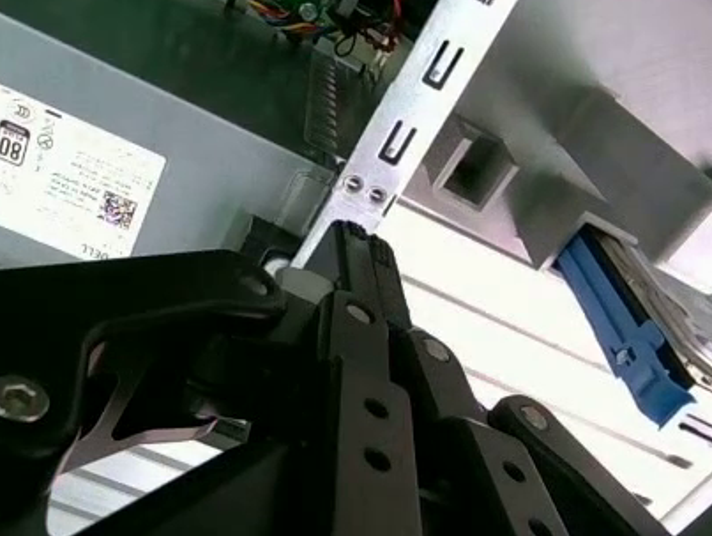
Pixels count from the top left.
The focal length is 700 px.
Query: At what distance from the camera does the surface at (546, 176) appear? Don't use digits.
Result: Thirty-seven centimetres
Query: Would the disk at (628, 340) be farther from the viewpoint than the surface at (13, 239)? True or false?
Result: True
Query: From where the camera sits, does the surface at (242, 121) lie nearer than the surface at (555, 464)? True or false?
Result: False
Query: farther from camera: the surface at (458, 230) or the surface at (686, 266)?
Result: The surface at (458, 230)
Query: How much distance separates the camera from the surface at (244, 92)? Don't use digits.
Result: Twenty-two centimetres
Query: How far apart, point to point, are the surface at (546, 176) and the disk at (628, 340)? Don't use digits.
Result: Twelve centimetres
Query: The surface at (458, 230) from the surface at (686, 266), distance? Don't use digits.
Result: Sixteen centimetres
Query: So how far is the surface at (555, 464) from the surface at (242, 121)? Don't use digits.
Result: Thirteen centimetres
